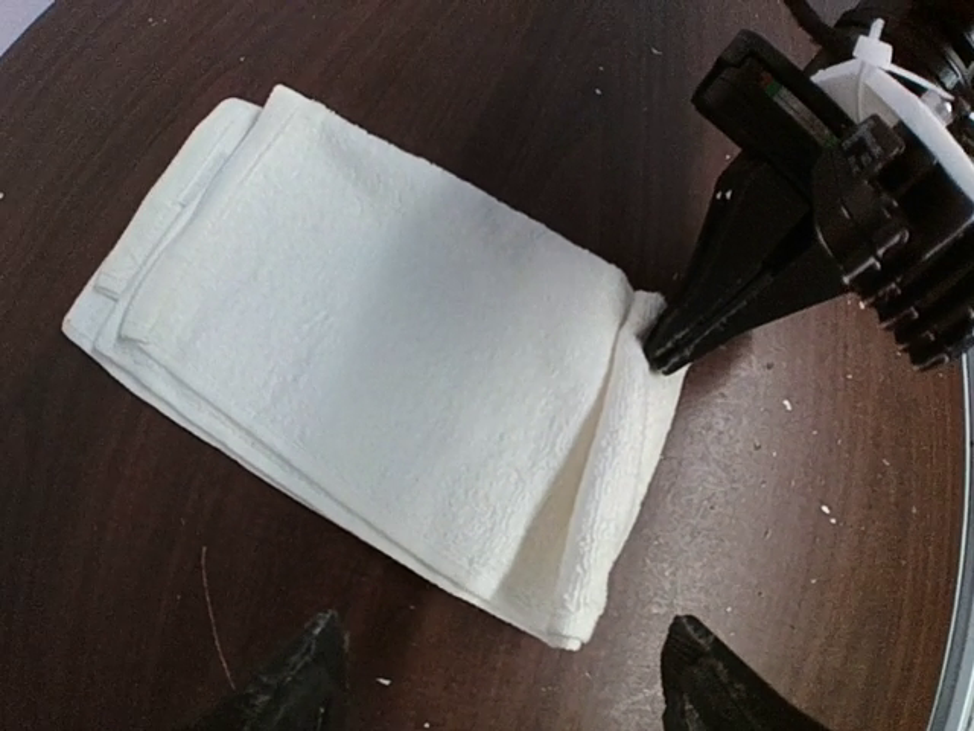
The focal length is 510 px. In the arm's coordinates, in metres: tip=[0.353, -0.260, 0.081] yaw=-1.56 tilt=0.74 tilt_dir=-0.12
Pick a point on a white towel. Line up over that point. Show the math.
White towel: at (387, 341)
Going straight down, the gripper lands at: (481, 606)
Offset right in the picture ≈ -0.034 m
Offset up in the picture ≈ 0.088 m
Picture right, in the arm's axes = (cos(yaw), sin(yaw)) = (cos(-1.56), sin(-1.56)) = (0.011, -1.000)
Picture up, in the arm's axes = (-sin(yaw), cos(yaw)) = (1.000, 0.011)
Move = offset right × picture right + offset up × picture up = -0.034 × (0.011, -1.000) + 0.088 × (1.000, 0.011) = (0.088, 0.035) m
Target = tip + move = (0.353, -0.260) + (0.088, 0.035) = (0.441, -0.225) m
Length of the move = √(0.088² + 0.035²) = 0.095 m
Already lined up (within 0.02 m)? 0.095 ≥ 0.02, so no
